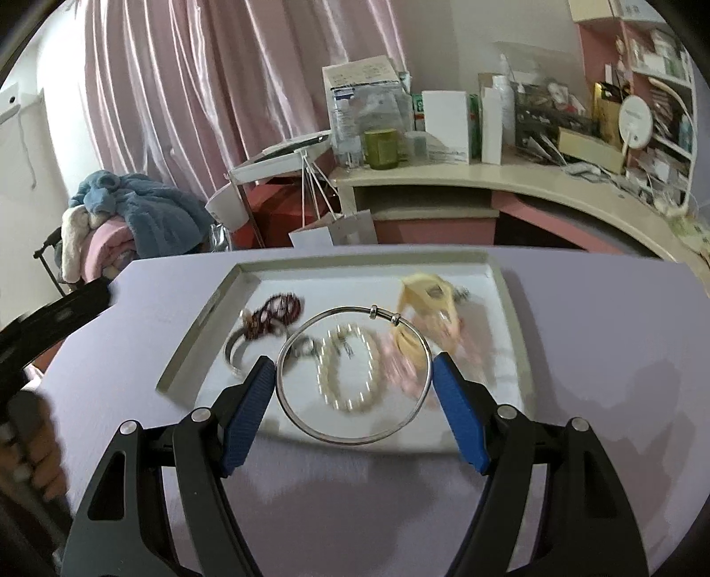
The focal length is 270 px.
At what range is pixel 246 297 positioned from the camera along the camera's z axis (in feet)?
1.010

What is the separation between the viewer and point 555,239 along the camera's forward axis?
494 mm

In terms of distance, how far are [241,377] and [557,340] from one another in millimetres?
282

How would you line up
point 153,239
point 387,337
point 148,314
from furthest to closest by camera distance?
point 153,239
point 148,314
point 387,337

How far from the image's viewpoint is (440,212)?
61.2 centimetres

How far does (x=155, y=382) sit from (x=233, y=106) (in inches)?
37.49

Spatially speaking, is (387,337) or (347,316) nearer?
(387,337)

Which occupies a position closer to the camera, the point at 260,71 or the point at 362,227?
the point at 362,227

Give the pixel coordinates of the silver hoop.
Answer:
(353, 375)

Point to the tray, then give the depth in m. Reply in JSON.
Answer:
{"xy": [200, 344], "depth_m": 0.247}

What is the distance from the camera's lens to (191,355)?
23.5cm

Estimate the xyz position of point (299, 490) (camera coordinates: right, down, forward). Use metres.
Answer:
(-0.036, 0.134, 0.143)

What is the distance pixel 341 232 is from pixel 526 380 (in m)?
0.517

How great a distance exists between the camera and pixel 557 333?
0.633 feet

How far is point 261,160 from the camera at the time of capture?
63.7 cm

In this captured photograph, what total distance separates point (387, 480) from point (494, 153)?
69.5 cm

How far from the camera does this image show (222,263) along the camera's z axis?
15.41 inches

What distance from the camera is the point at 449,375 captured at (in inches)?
3.87

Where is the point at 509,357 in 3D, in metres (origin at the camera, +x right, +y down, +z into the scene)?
(0.122, 0.054, 0.186)
